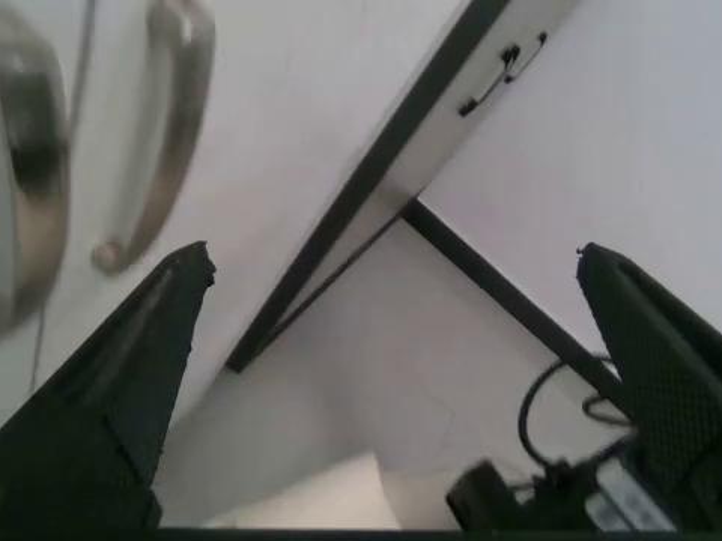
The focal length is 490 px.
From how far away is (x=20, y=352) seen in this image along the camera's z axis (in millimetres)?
220

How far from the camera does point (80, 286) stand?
0.232m

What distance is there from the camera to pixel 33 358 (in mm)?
233

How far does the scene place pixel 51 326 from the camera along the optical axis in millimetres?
231

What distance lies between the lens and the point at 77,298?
0.777ft
